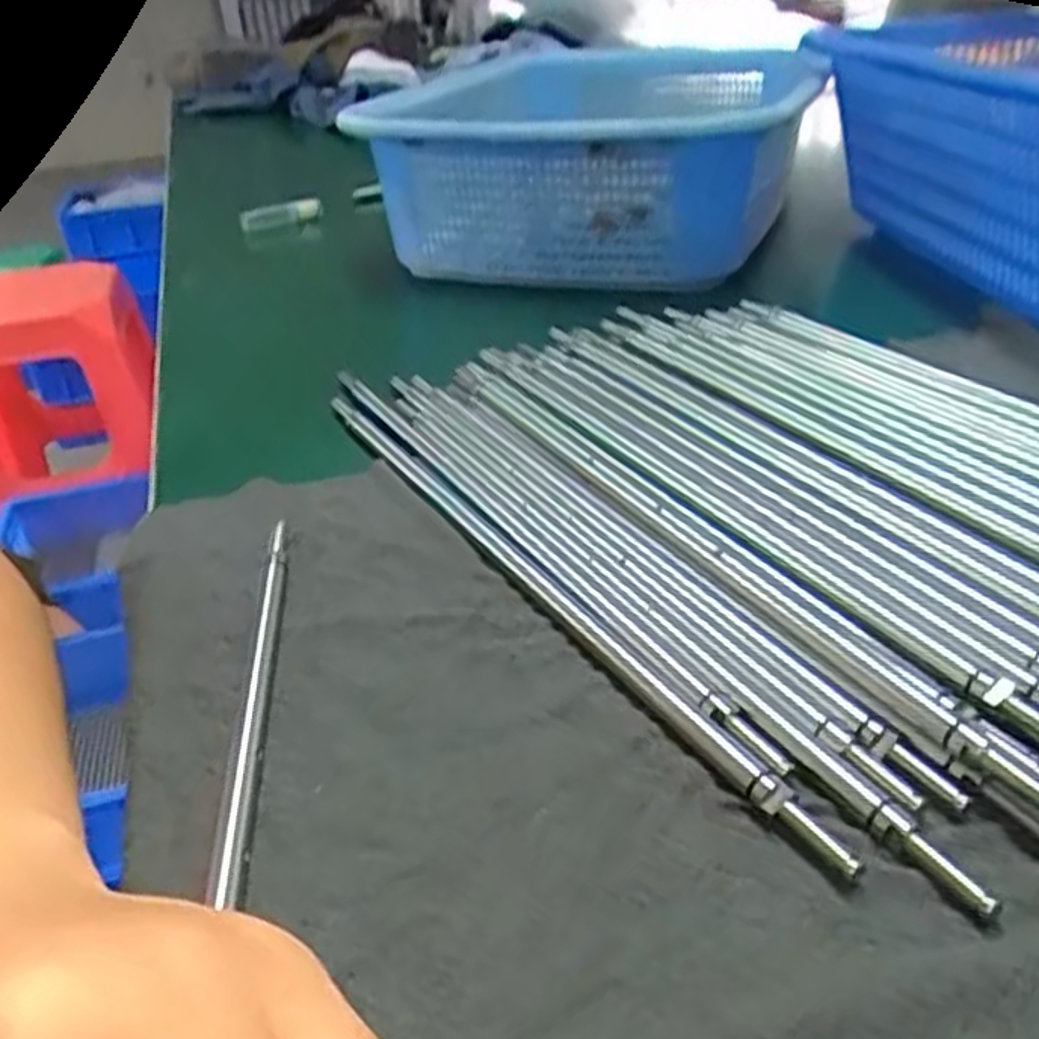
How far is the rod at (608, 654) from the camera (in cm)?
28.5
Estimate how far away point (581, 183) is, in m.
0.53
